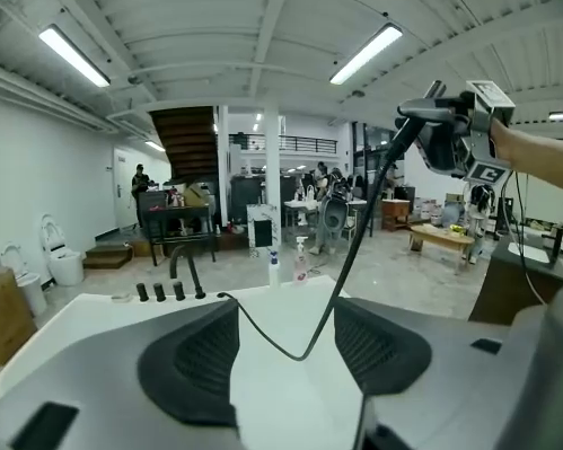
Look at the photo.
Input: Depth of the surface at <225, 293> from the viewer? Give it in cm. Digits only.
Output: 76.2
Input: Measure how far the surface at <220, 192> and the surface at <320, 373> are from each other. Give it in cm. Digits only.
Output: 297.2
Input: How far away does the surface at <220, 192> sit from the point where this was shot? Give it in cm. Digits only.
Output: 292.0
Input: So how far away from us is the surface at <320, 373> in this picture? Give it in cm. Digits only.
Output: 40.6
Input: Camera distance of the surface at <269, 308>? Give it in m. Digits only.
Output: 0.741
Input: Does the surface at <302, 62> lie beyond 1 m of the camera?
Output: Yes
